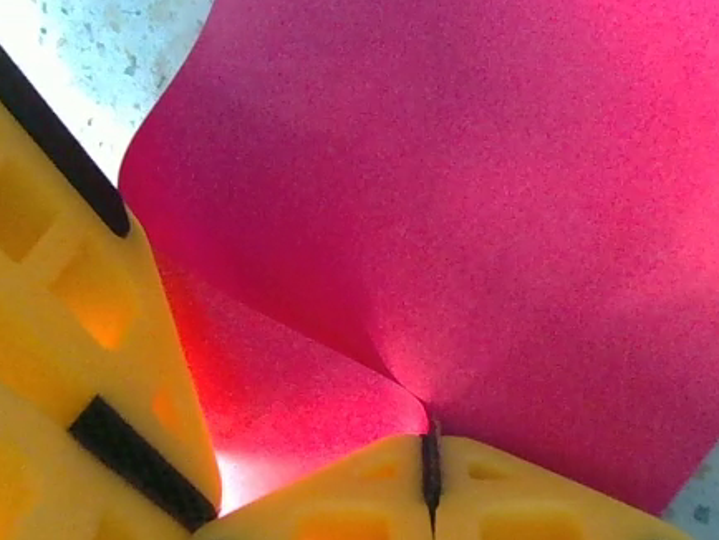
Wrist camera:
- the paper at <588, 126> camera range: 8 centimeters
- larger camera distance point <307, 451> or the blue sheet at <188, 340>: No blue sheet visible
